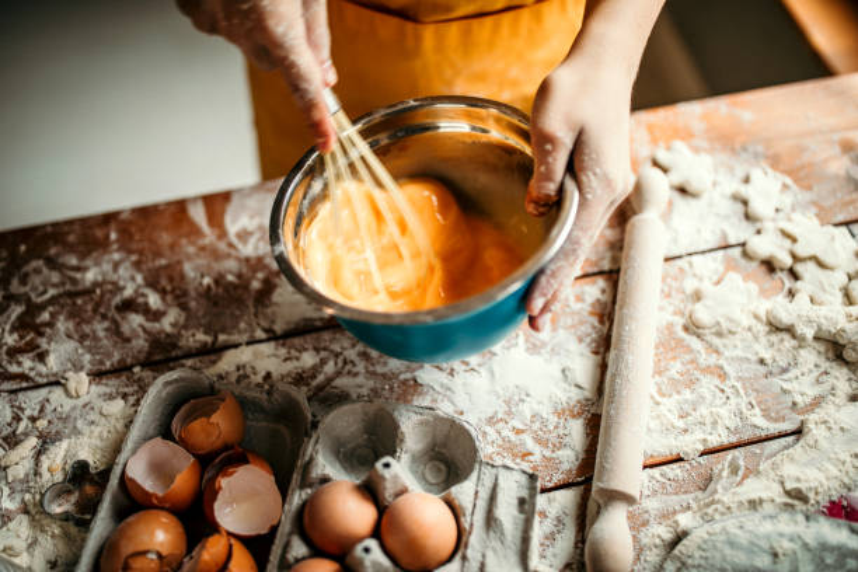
the mixing bowl_width - 17.9 cm
the metal whisk located at (379, 184) distance from the mixing bowl located at (475, 184) - 6.7 cm
the cut-out dough shape located at (724, 304) length estimate - 5.1 cm
